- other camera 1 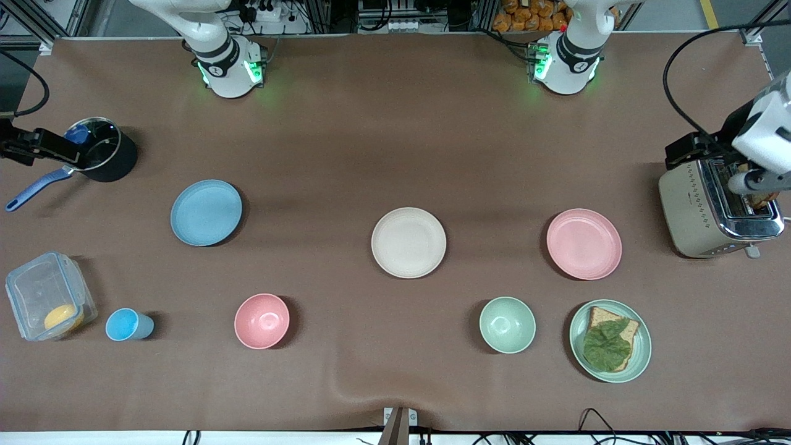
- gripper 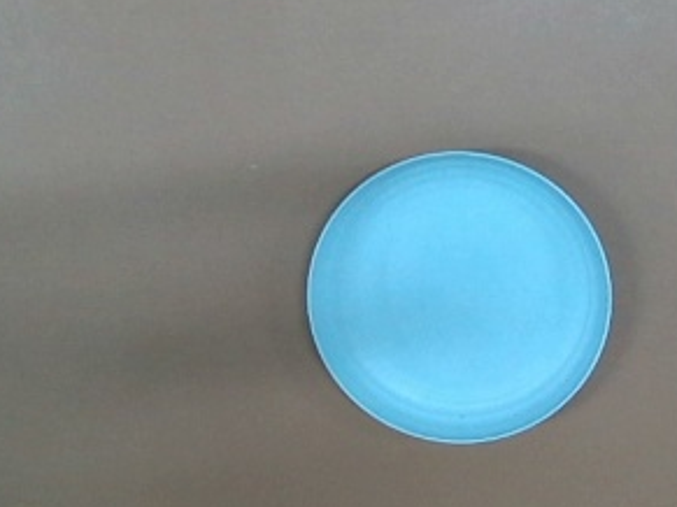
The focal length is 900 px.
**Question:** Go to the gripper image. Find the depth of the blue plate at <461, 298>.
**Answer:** Approx. 60.5cm

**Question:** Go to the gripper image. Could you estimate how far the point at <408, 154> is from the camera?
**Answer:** Approx. 59.1cm

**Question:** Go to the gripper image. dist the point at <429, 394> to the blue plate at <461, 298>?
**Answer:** Approx. 7.2cm

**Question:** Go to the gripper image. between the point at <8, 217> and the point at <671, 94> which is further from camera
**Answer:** The point at <8, 217>

